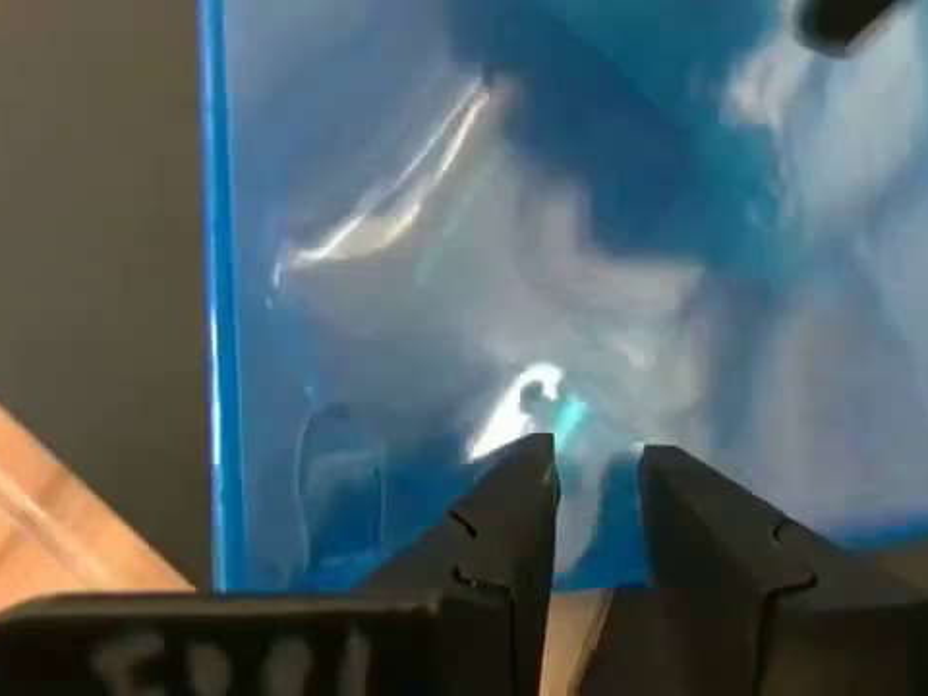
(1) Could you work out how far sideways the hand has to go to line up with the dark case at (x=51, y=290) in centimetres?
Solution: Left by 9.1 centimeters
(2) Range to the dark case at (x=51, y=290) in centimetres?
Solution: 10.2 centimeters
